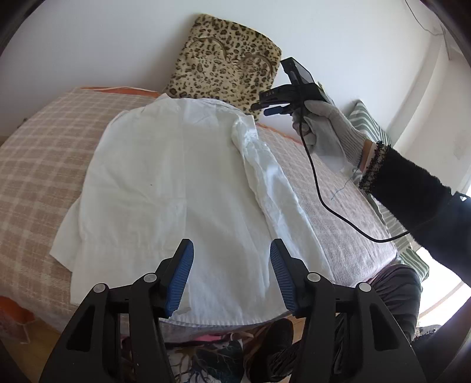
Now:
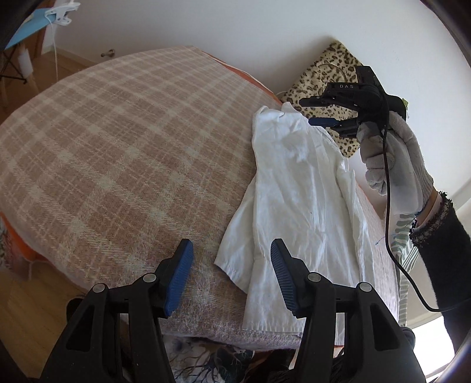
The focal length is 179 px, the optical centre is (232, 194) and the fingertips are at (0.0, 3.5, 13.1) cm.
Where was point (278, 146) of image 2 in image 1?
[130, 139]
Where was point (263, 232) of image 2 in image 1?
[89, 220]
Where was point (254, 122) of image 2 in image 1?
[105, 130]
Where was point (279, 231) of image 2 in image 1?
[106, 215]
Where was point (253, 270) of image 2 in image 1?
[79, 254]
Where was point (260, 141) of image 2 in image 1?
[105, 145]
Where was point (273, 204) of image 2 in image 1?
[102, 193]
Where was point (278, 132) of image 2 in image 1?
[135, 126]
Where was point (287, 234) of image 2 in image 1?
[116, 214]
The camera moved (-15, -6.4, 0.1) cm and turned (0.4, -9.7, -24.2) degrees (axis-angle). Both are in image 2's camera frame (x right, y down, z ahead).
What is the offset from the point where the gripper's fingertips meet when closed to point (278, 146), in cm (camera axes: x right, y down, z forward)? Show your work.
In image 1: (130, 139)
Lens distortion: too large to triangulate
Depth ≈ 26.8 cm
Right of the camera ≈ 7.3 cm
Down from the camera ≈ -7.5 cm
From the fingertips = (right, down, depth) − fingertips = (7.3, -7.5, 26.8) − (0.0, 3.5, 13.1) = (7.3, -11.0, 13.7) cm
Would closing now pinch that exact spot? no
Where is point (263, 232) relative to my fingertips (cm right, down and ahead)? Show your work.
In image 1: (89, 220)
Lens distortion: too large to triangulate
Depth ≈ 16.2 cm
Right of the camera = (x − centre x) × depth / focal length = (263 − 232) × 16.2 / 179 = 2.8 cm
Down from the camera = (y − centre y) × depth / focal length = (232 − 194) × 16.2 / 179 = 3.4 cm
From the fingertips = (right, down, depth) − fingertips = (2.8, 3.4, 16.2) − (0.0, 3.5, 13.1) = (2.8, -0.1, 3.1) cm
Would closing now pinch that exact spot? no
